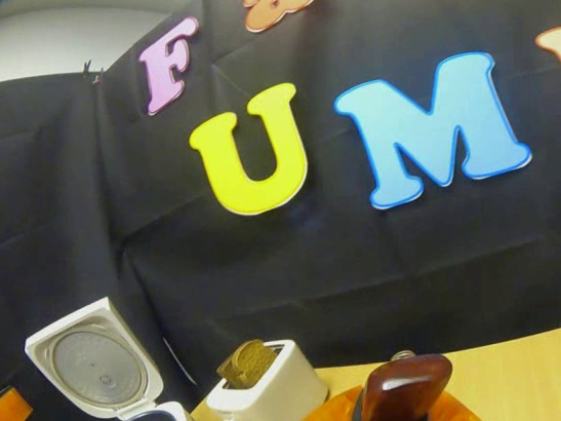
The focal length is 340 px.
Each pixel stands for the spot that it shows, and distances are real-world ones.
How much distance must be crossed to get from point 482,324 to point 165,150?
0.962 meters

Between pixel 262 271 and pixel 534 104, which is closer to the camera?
pixel 534 104

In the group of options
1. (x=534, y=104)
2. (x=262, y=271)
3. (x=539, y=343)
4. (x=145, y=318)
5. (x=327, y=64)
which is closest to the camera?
(x=539, y=343)

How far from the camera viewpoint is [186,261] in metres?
0.909

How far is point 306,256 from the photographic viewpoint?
77.4cm

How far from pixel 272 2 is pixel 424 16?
42.1 cm

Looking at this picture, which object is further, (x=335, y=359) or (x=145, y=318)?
(x=145, y=318)

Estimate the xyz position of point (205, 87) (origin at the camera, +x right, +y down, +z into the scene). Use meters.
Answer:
(-0.230, -0.379, 0.850)

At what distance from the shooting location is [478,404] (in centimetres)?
37.0

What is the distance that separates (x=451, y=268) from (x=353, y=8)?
2.417ft

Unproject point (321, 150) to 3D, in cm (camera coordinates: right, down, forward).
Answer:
(8.6, -15.2, 72.7)

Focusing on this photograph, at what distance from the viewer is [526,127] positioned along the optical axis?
19.61 inches

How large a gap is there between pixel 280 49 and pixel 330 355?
89.3 centimetres

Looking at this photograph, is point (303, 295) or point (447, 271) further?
point (303, 295)

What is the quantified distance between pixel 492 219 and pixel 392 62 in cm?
44.1

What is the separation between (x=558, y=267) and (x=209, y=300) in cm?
88.3

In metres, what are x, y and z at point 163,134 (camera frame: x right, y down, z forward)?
(-0.354, -0.250, 0.903)

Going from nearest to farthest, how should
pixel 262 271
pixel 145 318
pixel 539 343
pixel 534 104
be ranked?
pixel 539 343 → pixel 534 104 → pixel 262 271 → pixel 145 318

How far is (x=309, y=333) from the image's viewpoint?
0.795m

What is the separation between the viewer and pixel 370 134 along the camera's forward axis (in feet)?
2.195

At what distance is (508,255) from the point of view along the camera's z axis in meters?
0.543

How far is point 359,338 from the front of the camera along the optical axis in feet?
2.410

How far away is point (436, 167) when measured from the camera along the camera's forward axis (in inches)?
23.91
